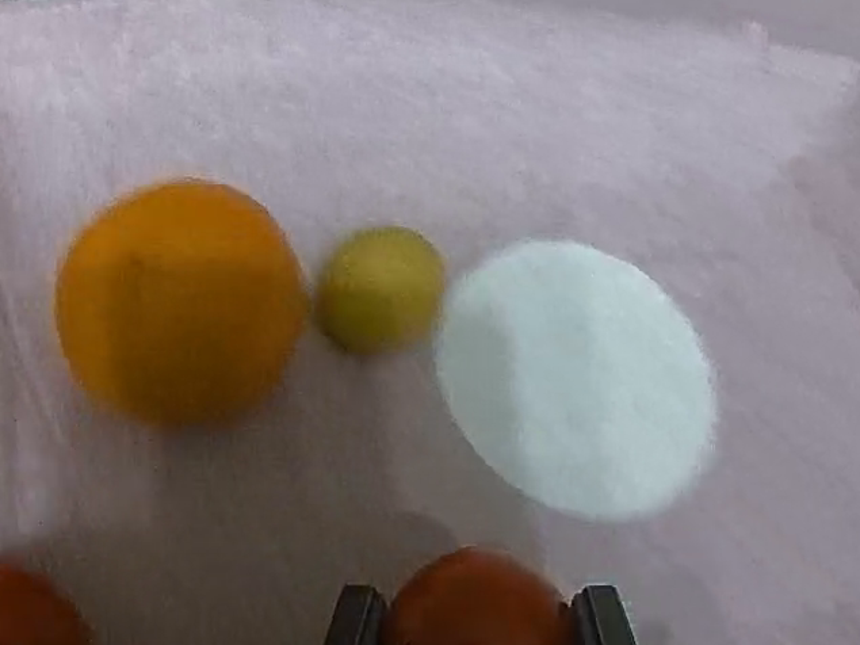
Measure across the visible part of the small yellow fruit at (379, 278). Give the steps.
Actual span ≈ 2.6 cm
Endpoints: (379, 228), (379, 354)
Span in pixels = 354 - 228 = 126 px
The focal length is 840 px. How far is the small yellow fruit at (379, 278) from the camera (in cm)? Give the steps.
Depth = focal length · actual span / span in pixels = 840 · 2.6 / 126 = 17.3 cm
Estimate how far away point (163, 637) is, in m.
0.136
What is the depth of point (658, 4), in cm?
23.7
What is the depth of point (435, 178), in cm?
20.1
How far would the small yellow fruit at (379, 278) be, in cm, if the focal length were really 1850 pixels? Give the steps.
Depth = focal length · actual span / span in pixels = 1850 · 2.6 / 126 = 38.2 cm
